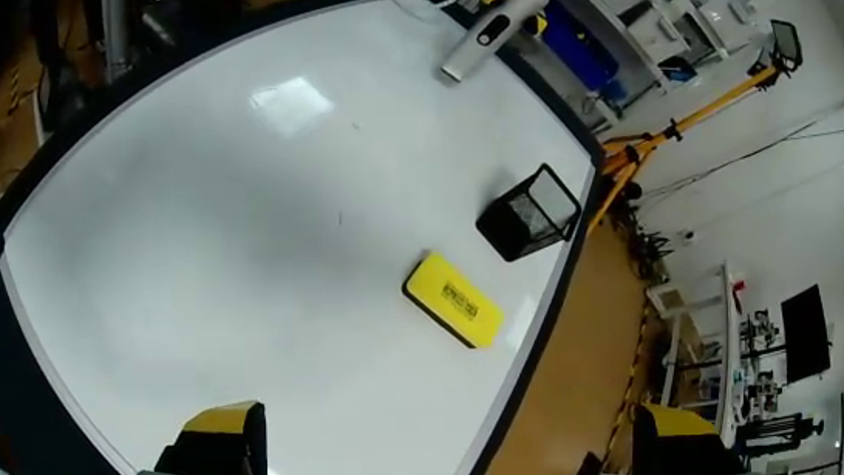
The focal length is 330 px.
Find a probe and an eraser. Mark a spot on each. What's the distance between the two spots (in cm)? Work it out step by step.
Probe: pixel (481, 27), depth ≈ 33.9 cm
Eraser: pixel (455, 299), depth ≈ 33.6 cm
Gap in the image plane ≈ 34.8 cm
Depth gap = 33.9 - 33.6 = 0.3 cm
Total distance = √(gap in the image plane² + depth gap²) = √(34.8² + 0.3²) = 34.8 cm
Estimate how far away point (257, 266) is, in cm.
26.0
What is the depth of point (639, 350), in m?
1.977
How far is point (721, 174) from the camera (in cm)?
176.2
